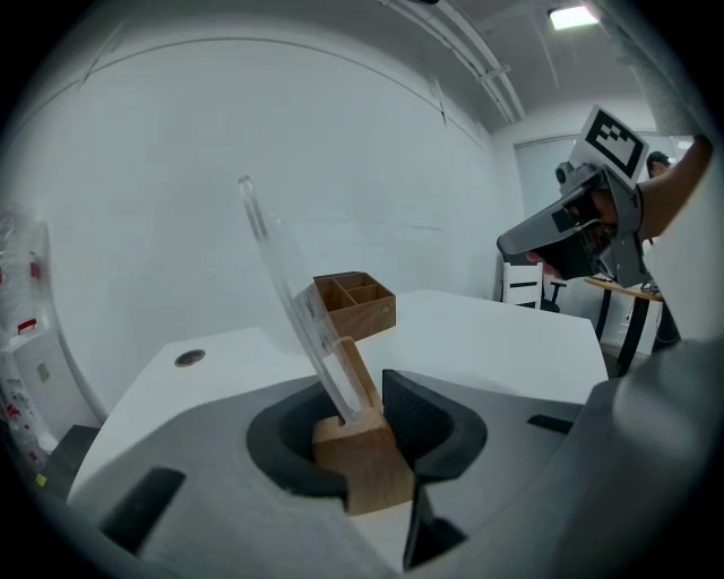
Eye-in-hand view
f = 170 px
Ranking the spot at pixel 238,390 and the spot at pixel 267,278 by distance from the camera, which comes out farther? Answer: the spot at pixel 267,278
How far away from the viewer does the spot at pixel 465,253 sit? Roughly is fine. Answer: 121 centimeters
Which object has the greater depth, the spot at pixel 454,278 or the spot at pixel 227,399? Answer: the spot at pixel 454,278
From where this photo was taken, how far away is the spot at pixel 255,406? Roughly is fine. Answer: 14 centimeters
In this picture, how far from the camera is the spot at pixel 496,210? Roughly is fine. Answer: 152 centimeters
